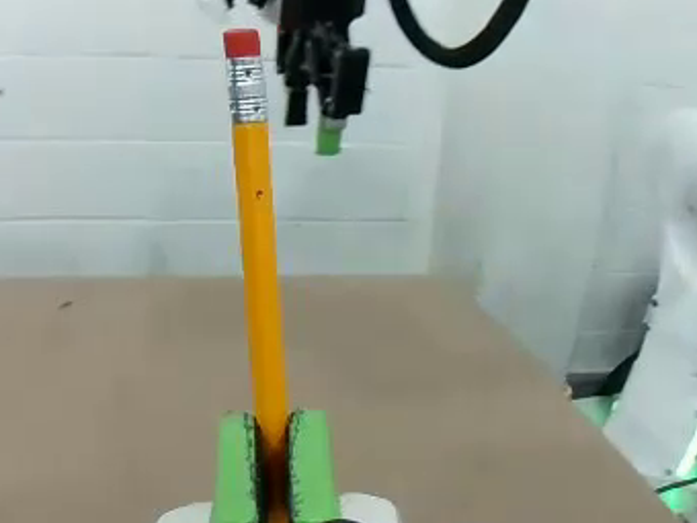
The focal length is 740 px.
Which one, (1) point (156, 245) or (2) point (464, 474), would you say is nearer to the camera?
(2) point (464, 474)

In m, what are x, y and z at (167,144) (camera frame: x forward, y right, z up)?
(1.675, -0.418, 0.273)

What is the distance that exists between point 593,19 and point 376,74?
0.62m

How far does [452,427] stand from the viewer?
599 mm

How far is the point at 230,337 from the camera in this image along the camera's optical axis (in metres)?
0.70

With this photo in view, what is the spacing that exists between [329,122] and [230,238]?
4.072 feet

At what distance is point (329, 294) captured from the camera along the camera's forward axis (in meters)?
0.82

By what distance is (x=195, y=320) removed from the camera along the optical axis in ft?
2.36

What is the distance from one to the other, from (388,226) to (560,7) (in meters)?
0.73

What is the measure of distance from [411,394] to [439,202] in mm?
1306

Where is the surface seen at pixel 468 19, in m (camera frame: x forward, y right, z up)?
(1.749, 0.305, 0.588)

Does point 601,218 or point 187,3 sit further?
point 601,218

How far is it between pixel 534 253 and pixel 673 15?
794mm

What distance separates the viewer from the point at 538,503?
516 mm

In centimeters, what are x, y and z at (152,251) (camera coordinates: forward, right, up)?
(176.5, -47.5, 2.5)

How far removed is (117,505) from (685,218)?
612 mm

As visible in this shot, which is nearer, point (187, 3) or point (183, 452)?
point (183, 452)

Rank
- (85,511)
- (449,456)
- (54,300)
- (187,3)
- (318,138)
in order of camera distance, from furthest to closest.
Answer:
(187,3) → (54,300) → (318,138) → (449,456) → (85,511)

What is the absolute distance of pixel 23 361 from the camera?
0.60 m

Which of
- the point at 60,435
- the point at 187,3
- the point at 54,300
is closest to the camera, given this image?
the point at 60,435

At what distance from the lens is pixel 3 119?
5.033ft

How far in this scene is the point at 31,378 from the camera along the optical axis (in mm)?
581

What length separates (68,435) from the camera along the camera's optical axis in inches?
20.37
